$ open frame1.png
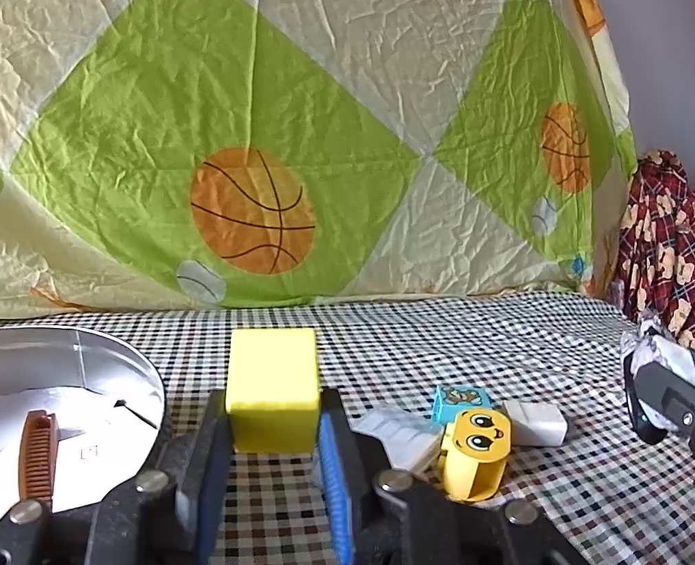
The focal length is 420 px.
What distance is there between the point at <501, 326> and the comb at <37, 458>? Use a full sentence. The estimated distance from the comb at <37, 458> to the point at <501, 326> is 20.5 in.
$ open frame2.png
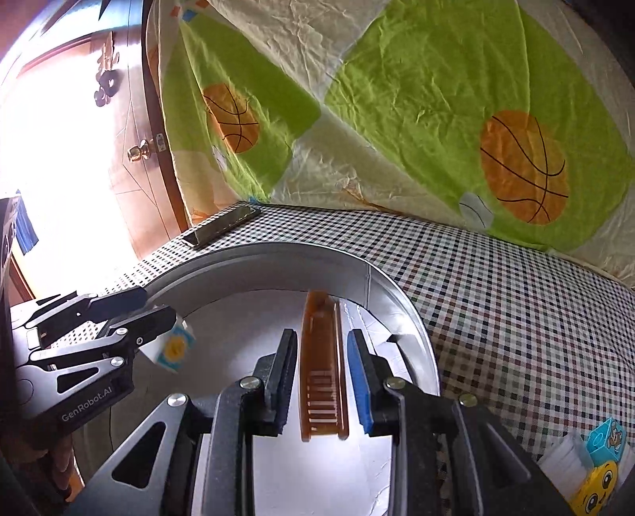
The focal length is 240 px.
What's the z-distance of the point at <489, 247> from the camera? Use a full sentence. The point at <489, 247> has a depth from the camera of 11.9 in.
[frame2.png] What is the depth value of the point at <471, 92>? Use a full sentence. The z-distance from the camera to the point at <471, 92> is 7.8 in.
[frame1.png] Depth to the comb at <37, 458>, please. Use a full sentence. From where the picture was taken, the comb at <37, 458> is about 6.9 in away.
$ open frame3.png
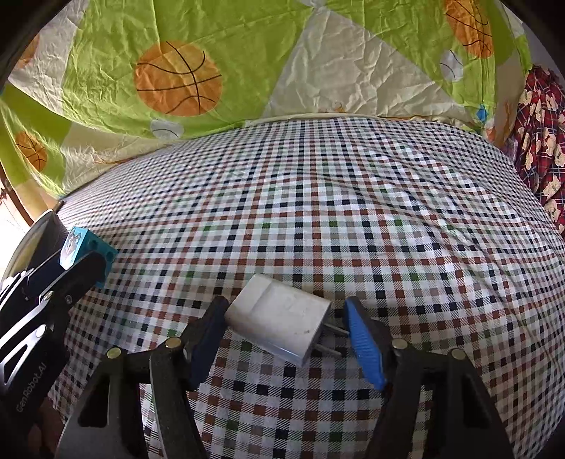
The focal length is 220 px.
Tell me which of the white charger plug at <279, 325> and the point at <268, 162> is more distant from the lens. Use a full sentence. Out of the white charger plug at <279, 325> and the point at <268, 162>, the one further from the camera is the point at <268, 162>.
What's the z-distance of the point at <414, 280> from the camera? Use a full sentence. The point at <414, 280> sits 5.0 in from the camera.
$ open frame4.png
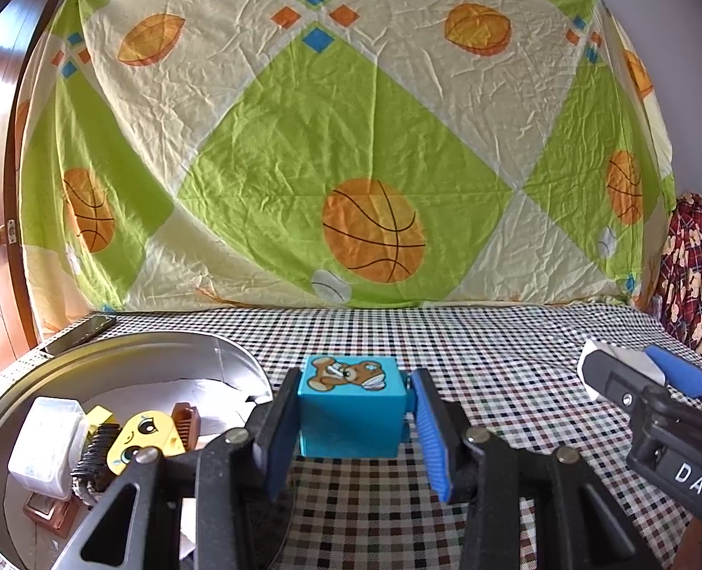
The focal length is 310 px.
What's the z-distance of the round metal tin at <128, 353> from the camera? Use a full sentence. Looking through the camera, the round metal tin at <128, 353> is about 10.1 in away.
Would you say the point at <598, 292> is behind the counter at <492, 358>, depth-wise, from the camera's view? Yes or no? yes
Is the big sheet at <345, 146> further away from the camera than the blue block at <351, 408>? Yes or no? yes
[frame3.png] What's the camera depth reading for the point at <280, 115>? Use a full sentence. The point at <280, 115> lies at roughly 12.9 in from the camera.
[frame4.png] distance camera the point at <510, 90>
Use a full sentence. In camera coordinates, the point at <510, 90> has a depth of 15.3 in.
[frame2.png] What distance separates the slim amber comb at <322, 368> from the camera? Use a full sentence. In camera coordinates, the slim amber comb at <322, 368> has a depth of 4.3 in.
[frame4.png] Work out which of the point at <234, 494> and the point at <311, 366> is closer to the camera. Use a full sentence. In the comparison between the point at <234, 494> and the point at <311, 366>, the closer to the camera is the point at <234, 494>.
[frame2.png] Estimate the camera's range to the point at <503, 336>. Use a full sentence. The range from the camera to the point at <503, 336> is 7.3 in.
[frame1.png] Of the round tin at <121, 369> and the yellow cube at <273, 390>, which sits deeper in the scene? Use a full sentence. When the round tin at <121, 369> and the yellow cube at <273, 390> are compared by camera distance, the farther is the round tin.
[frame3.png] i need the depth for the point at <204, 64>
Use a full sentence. As far as I can tell, the point at <204, 64> is 9.2 in from the camera.
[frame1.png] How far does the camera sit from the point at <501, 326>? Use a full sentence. The z-distance from the camera to the point at <501, 326> is 20.8 in.
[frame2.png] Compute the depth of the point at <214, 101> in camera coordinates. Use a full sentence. From the lens, the point at <214, 101> is about 14.5 in away.
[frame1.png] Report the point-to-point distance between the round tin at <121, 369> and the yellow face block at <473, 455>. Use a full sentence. The round tin at <121, 369> and the yellow face block at <473, 455> are 9.2 in apart.
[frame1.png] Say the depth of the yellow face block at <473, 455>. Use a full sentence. The camera's distance to the yellow face block at <473, 455> comes out to 8.5 in.
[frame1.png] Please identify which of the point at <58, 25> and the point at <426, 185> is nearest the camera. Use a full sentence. Comparing the point at <58, 25> and the point at <426, 185>, the smaller distance from the camera belongs to the point at <58, 25>.
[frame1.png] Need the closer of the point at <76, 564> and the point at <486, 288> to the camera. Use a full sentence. Comparing the point at <76, 564> with the point at <486, 288>, the nearer to the camera is the point at <76, 564>.
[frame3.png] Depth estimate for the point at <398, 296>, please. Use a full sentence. The point at <398, 296> is at a depth of 4.9 in.
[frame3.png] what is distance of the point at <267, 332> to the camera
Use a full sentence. Seen from the camera, the point at <267, 332> lies at a depth of 3.9 in.
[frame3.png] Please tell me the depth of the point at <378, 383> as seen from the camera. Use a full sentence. The point at <378, 383> appears at a camera distance of 2.4 in.
